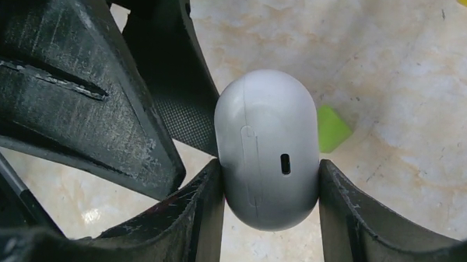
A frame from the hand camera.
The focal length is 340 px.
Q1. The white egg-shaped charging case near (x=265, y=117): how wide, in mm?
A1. Approximately 39 mm.

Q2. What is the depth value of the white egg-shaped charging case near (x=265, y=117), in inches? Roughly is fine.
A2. Roughly 5 in from the viewpoint.

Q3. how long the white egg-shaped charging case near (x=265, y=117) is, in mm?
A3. Around 64 mm, longest side.

